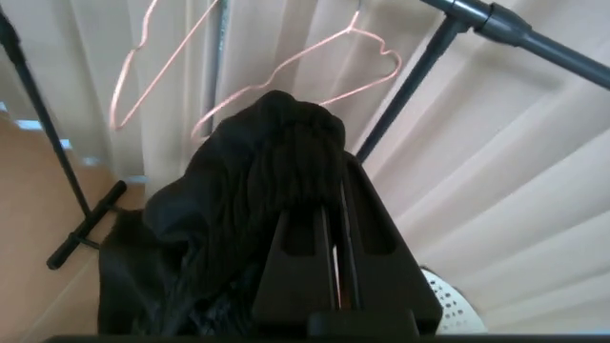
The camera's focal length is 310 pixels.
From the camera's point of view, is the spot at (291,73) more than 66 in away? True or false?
false
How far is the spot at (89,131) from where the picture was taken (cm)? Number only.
124
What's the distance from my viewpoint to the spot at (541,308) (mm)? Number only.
1034
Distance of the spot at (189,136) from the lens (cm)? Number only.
99
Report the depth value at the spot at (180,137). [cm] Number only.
105
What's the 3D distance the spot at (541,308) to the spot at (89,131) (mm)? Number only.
1785
